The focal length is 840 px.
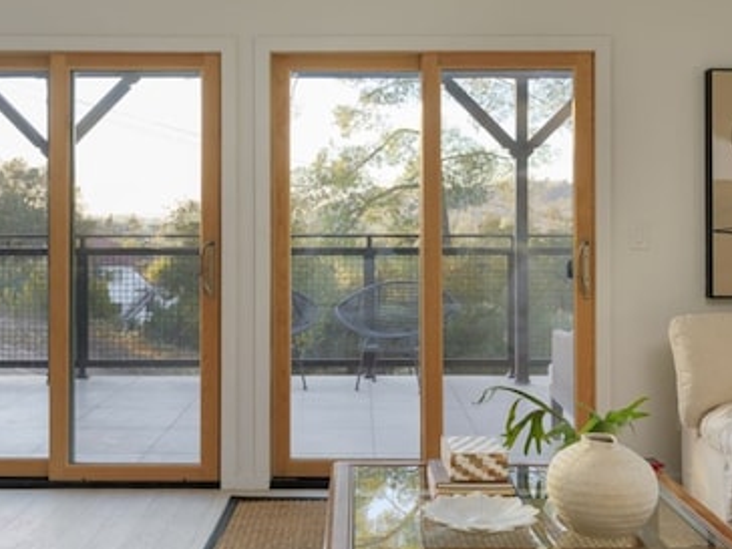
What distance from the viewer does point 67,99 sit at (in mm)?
3780

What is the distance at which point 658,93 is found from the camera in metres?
3.52

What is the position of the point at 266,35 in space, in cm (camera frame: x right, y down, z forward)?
(-43, -103, 365)

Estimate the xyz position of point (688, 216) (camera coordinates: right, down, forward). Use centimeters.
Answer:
(140, -25, 352)

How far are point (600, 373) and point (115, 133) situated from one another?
2.37 meters

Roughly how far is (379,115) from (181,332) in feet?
4.26

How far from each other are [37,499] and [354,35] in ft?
7.67

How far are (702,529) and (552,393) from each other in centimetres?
179

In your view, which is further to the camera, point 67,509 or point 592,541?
point 67,509

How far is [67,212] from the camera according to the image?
12.4 feet

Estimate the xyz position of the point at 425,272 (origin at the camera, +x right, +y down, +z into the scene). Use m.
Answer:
(0.26, -0.01, 3.67)

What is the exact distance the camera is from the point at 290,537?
309 centimetres

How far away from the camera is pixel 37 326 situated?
3.88 metres

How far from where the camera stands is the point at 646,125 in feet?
11.6

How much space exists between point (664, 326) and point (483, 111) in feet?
4.05

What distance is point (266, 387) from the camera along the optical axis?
3716 millimetres

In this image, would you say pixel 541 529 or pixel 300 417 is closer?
pixel 541 529

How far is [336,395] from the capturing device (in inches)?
149

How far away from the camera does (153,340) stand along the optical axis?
151 inches

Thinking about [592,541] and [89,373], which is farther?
[89,373]

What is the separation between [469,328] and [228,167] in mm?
1261
